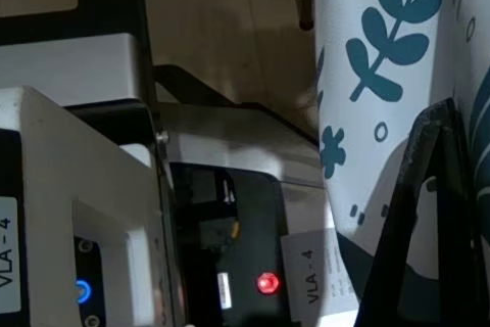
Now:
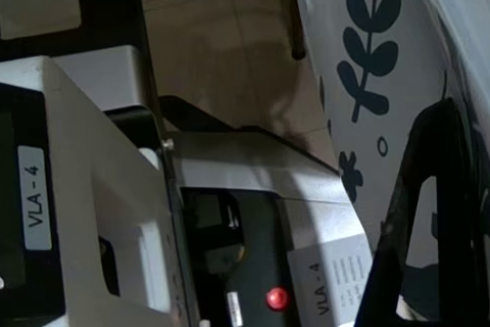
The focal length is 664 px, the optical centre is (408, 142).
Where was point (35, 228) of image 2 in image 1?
[3, 289]
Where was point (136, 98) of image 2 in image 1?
[130, 89]
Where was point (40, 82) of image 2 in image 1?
[17, 119]
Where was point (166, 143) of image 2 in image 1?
[161, 136]
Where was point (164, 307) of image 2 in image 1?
[149, 318]
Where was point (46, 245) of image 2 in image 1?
[14, 307]
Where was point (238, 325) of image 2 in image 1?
[227, 306]
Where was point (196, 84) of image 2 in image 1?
[199, 47]
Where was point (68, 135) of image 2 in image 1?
[48, 170]
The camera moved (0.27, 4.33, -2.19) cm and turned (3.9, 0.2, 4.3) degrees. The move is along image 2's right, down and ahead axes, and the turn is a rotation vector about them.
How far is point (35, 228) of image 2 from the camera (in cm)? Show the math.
Match in image 1: (3, 289)
Lens distortion: small
Without the rotation = (3, 289) rotated by (-3.9, -0.2, -4.3) degrees = (6, 369)
Parallax in y = 369 - 228 = 141 px
Pixels from centre = 369 - 142 = 227 px
Depth = (focal length * move down - pixels from centre * move ahead) / parallax = (664 * 4.33 - 227 * (-2.19)) / 141 = (2875.12 - (-497.13)) / 141 = 3372.25 / 141 = 23.9 cm
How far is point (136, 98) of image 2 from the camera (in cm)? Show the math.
Match in image 1: (130, 89)
Lens distortion: small
Without the rotation = (130, 89) rotated by (-3.9, -0.2, -4.3) degrees = (126, 155)
Parallax in y = 155 - 98 = 57 px
Pixels from centre = 155 - 142 = 13 px
Depth = (focal length * move down - pixels from centre * move ahead) / parallax = (664 * 4.33 - 13 * (-2.19)) / 57 = (2875.12 - (-28.47)) / 57 = 2903.59 / 57 = 50.9 cm
